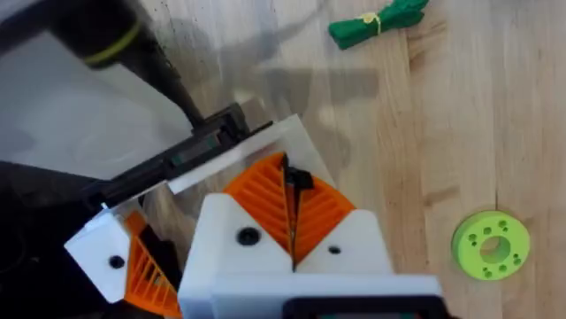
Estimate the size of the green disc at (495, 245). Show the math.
True size ≈ 9.0 cm
Endpoints: (452, 245), (529, 245)
Size in pixels = 529 − 452 = 77 px
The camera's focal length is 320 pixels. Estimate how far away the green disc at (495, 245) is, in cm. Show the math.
Depth = focal length × true size ÷ size in pixels = 320 × 9.0 ÷ 77 = 37.4 cm
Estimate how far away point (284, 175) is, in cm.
17.6
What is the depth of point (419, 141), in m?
0.38
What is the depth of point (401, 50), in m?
0.36
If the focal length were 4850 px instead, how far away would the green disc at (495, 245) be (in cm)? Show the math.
Depth = focal length × true size ÷ size in pixels = 4850 × 9.0 ÷ 77 = 566.9 cm
